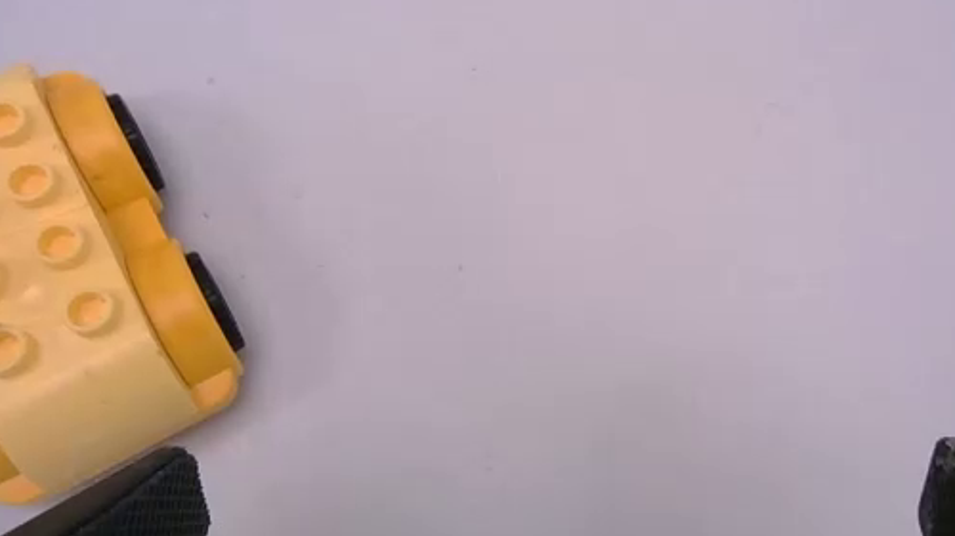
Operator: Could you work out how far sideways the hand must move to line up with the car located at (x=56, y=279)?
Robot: Left: 0.103 meters
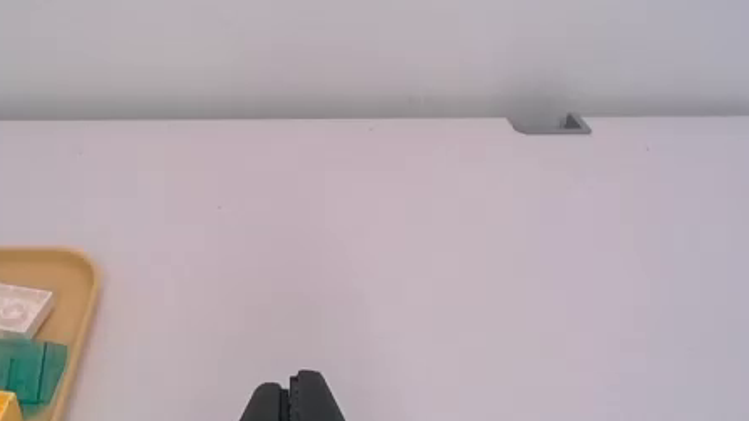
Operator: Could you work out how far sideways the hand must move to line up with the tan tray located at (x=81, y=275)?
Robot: Left: 0.123 meters
